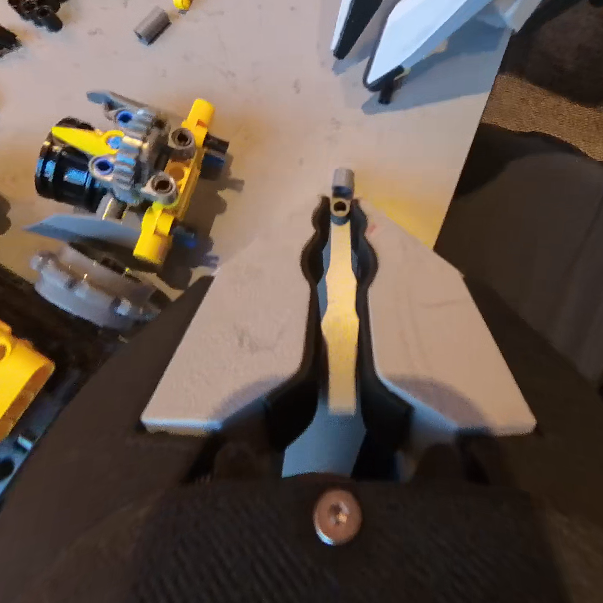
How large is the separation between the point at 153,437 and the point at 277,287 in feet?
0.12

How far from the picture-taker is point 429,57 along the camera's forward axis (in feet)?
0.51

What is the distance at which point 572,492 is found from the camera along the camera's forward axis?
57 mm

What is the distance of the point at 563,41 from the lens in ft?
2.70

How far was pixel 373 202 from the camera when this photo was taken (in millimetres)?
150

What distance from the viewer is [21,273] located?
0.538 feet

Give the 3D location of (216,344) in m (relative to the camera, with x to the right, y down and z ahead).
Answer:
(-0.016, 0.007, 0.082)

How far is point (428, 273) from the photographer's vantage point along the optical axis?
0.09 metres

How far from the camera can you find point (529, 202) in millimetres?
229

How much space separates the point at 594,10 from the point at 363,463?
125.1 cm

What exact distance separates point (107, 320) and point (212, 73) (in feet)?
0.38

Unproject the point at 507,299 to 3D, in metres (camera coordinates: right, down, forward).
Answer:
(0.121, -0.003, 0.223)

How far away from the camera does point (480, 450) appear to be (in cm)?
6.3

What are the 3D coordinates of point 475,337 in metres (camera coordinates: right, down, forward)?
(0.035, 0.006, 0.078)

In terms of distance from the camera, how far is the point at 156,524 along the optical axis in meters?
0.06
